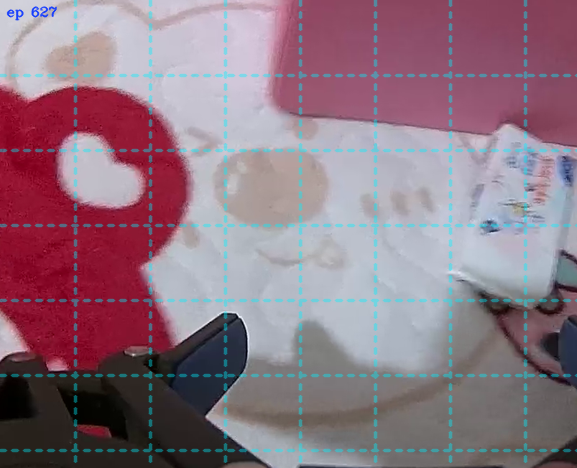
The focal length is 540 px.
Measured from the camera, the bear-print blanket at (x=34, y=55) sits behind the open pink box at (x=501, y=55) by 3.7 cm.
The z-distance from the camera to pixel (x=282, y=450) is 18.5 cm.
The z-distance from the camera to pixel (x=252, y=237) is 21.8 cm.
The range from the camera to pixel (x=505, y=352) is 21.1 cm.
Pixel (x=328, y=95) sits 22.7 cm from the camera.
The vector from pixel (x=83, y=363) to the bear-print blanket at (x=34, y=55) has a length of 14.8 cm.
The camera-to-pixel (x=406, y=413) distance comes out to 19.6 cm.
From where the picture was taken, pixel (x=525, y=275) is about 20.9 cm away.
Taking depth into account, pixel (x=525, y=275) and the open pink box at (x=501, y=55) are 9.3 cm apart.
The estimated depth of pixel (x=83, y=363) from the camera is 18.7 cm.
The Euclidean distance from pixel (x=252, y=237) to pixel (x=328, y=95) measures 6.9 cm.
